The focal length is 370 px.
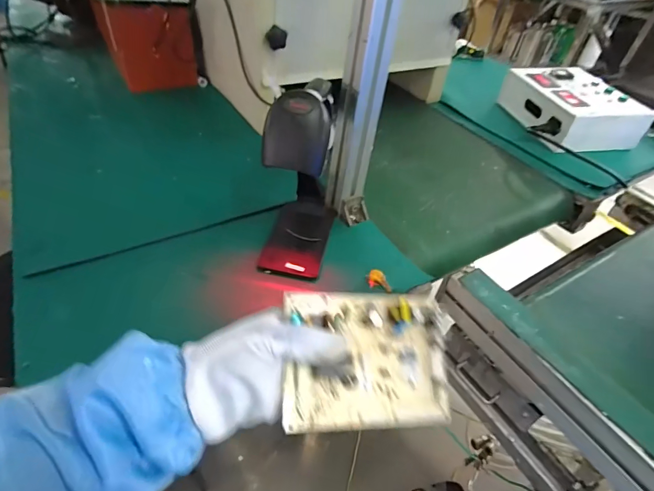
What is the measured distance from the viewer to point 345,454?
1.208 m

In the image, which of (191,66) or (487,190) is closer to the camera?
(487,190)

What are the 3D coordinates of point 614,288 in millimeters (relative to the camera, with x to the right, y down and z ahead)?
(381, 57, 497)

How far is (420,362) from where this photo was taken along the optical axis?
31.9 cm

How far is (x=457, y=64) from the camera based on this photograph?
113.4 cm

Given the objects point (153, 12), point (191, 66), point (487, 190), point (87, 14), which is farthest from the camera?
point (87, 14)

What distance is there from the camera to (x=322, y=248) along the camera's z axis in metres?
0.514

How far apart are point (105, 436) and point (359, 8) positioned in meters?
0.458

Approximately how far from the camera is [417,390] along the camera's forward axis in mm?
311

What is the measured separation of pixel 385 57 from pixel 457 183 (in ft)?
1.043

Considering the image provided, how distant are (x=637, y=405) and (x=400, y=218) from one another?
353mm

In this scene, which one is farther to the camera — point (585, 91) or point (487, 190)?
point (585, 91)

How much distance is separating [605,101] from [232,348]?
91.4 centimetres

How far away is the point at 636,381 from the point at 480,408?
7.30 inches

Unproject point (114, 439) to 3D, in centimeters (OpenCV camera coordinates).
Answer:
(-12.9, 11.7, 22.6)

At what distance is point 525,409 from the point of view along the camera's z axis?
1.519 ft

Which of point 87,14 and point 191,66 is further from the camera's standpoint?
point 87,14

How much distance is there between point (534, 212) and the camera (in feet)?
2.063

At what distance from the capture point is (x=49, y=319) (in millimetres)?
397

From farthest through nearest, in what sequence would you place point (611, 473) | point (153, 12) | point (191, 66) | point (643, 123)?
point (191, 66)
point (153, 12)
point (643, 123)
point (611, 473)

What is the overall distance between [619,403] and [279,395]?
334 millimetres

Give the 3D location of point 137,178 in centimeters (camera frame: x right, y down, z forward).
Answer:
(-41.9, -14.8, 83.0)

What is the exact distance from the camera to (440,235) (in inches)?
22.43
